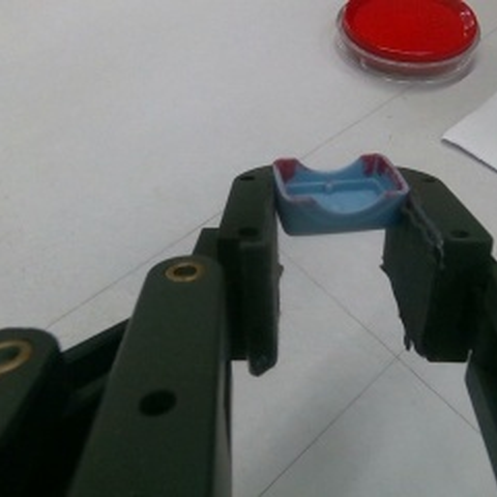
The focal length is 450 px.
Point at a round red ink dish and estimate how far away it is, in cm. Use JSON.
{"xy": [406, 38], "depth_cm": 24.5}
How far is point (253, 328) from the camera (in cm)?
8.3
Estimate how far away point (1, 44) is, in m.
0.257
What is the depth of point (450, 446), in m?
0.140
